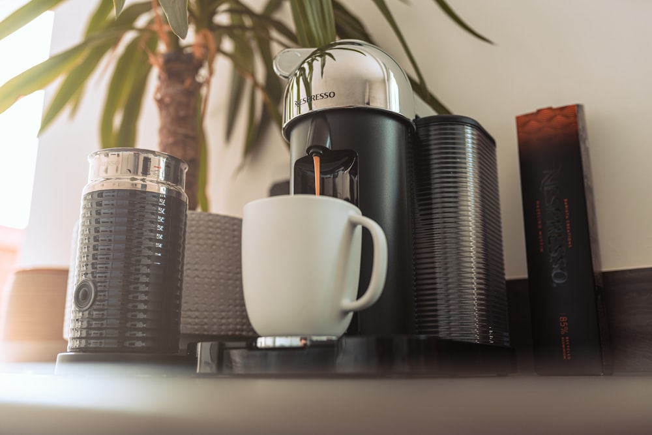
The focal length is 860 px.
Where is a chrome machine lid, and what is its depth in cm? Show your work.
Pixel: (343, 81)
Edge pixels: (276, 73), (409, 83)
Apparent size = sqrt((409 - 276)^2 + (83 - 73)^2) = 133 px
Real size ≈ 10.8 cm
Depth = focal length * real size / apparent size = 860 * 10.8 / 133 = 69.8 cm
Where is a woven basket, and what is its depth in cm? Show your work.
Pixel: (213, 278)
Edge pixels: (209, 214), (217, 334)
Apparent size = sqrt((217 - 209)^2 + (334 - 214)^2) = 120 px
Real size ≈ 11.6 cm
Depth = focal length * real size / apparent size = 860 * 11.6 / 120 = 83.1 cm
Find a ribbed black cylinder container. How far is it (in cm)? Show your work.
Pixel: (458, 233)
Edge pixels: (448, 115), (466, 340)
Apparent size = sqrt((466 - 448)^2 + (340 - 115)^2) = 226 px
Real size ≈ 18.7 cm
Depth = focal length * real size / apparent size = 860 * 18.7 / 226 = 71.2 cm
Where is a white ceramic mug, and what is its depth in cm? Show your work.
Pixel: (307, 264)
Edge pixels: (290, 334), (323, 196)
Apparent size = sqrt((323 - 290)^2 + (334 - 196)^2) = 142 px
Real size ≈ 10.1 cm
Depth = focal length * real size / apparent size = 860 * 10.1 / 142 = 61.2 cm
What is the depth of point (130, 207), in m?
0.692
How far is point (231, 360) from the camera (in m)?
0.604
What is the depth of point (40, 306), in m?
0.983
